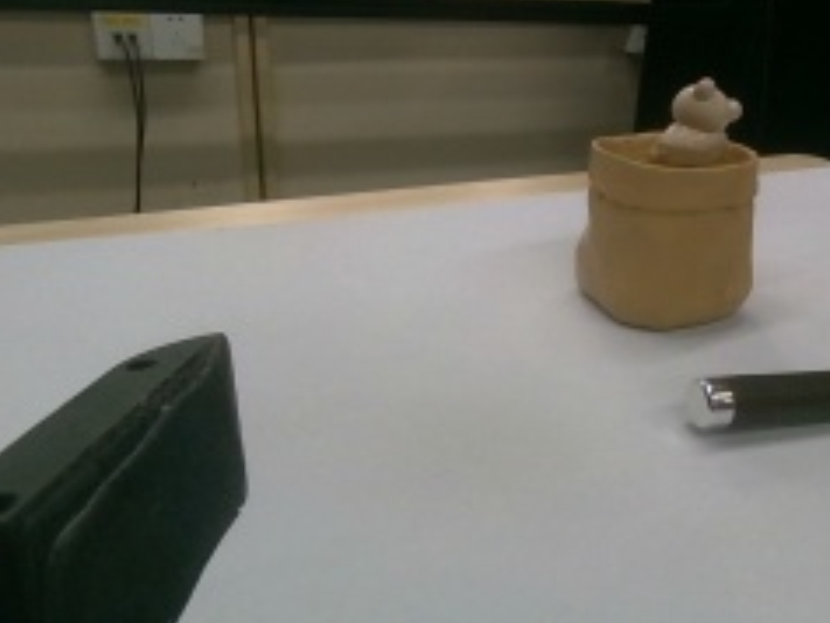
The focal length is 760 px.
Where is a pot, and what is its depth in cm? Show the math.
Pixel: (670, 229)
Edge pixels: (587, 227), (752, 236)
Size in the image = sqrt((752 - 587)^2 + (236 - 227)^2) = 165 px
Actual size ≈ 7.5 cm
Depth = focal length * actual size / size in the image = 760 * 7.5 / 165 = 34.5 cm
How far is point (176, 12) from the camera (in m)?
1.291
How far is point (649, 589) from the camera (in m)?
0.210
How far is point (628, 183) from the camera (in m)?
0.324
